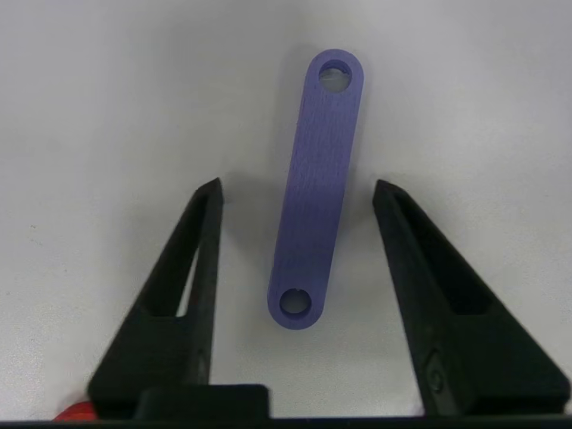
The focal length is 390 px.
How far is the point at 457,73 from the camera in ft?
0.429

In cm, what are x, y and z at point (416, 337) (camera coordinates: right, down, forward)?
(2.9, 2.7, 8.7)

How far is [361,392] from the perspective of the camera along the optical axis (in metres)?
0.131

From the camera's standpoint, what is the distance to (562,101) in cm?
13.2

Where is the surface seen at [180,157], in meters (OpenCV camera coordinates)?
(-0.036, -0.019, 0.129)

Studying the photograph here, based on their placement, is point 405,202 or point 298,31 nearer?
point 405,202

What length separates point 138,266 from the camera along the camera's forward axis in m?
0.129

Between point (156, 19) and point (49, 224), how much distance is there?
79 millimetres

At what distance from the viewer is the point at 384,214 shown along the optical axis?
0.111 m

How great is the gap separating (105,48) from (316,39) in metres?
0.072

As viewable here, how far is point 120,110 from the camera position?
0.128 meters

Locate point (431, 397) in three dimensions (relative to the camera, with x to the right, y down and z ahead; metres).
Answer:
(0.029, 0.037, 0.079)

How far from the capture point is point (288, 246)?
0.120 metres

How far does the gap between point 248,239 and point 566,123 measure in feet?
0.374

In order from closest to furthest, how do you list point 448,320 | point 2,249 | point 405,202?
point 448,320 → point 405,202 → point 2,249

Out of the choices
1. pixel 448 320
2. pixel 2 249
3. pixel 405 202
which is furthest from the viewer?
pixel 2 249

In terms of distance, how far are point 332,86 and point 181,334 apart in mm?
91

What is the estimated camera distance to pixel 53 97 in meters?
0.127

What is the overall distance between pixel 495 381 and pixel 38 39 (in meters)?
0.161

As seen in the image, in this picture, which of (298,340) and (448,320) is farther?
(298,340)

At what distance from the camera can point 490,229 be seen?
13.2 centimetres

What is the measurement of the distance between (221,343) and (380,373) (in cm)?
5.5
